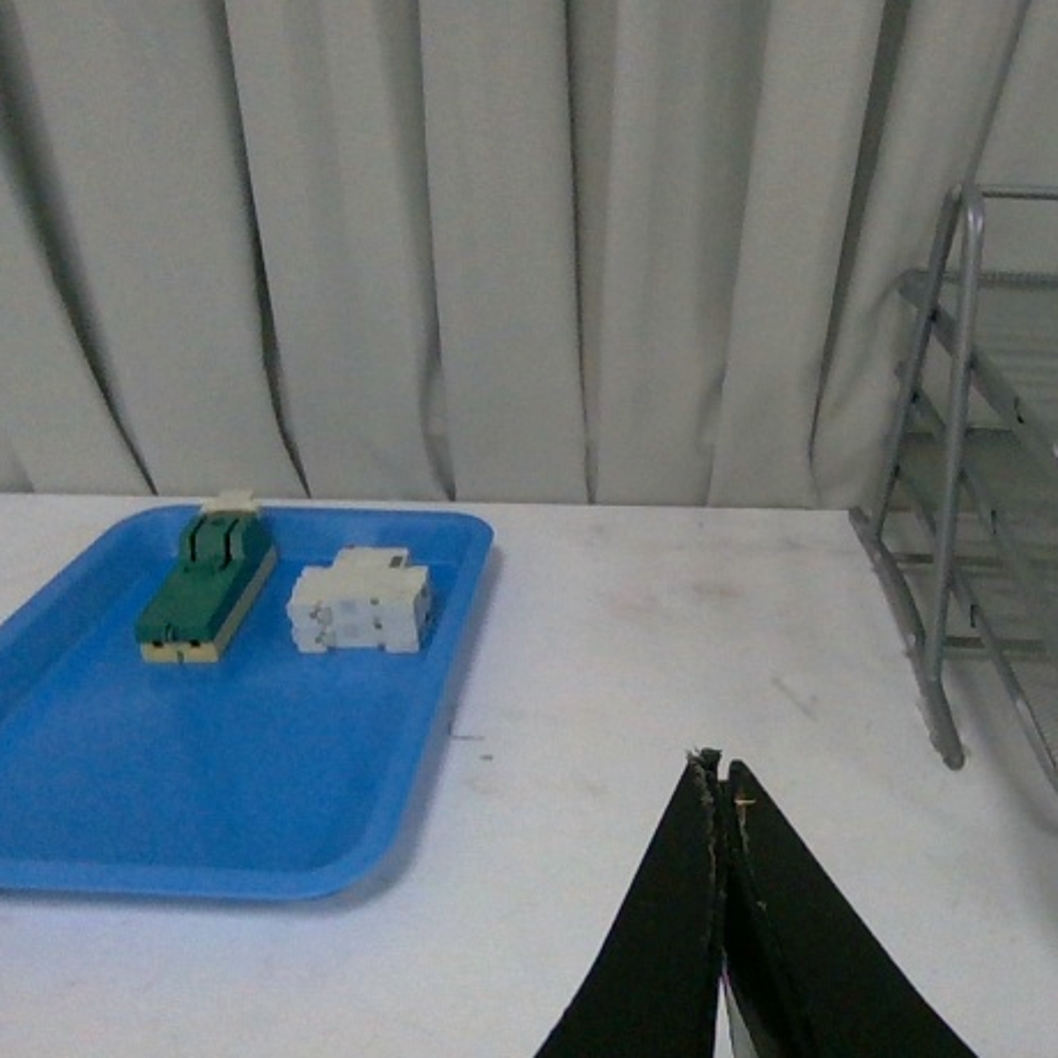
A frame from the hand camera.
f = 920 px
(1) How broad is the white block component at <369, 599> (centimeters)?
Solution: around 8.1 centimeters
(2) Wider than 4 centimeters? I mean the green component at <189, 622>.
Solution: yes
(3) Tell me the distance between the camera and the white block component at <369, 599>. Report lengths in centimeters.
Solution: around 54.4 centimeters
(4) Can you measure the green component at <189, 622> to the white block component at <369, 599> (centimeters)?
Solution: around 10.6 centimeters
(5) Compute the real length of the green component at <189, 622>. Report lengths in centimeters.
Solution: around 10.9 centimeters
